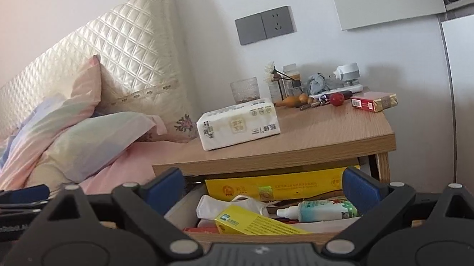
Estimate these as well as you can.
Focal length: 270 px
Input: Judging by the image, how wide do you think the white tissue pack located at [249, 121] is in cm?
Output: 6.5 cm
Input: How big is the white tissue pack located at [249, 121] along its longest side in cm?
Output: 13.5 cm
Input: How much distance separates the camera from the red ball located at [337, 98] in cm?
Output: 56.3 cm
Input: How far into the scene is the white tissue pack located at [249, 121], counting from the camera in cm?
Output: 44.7 cm
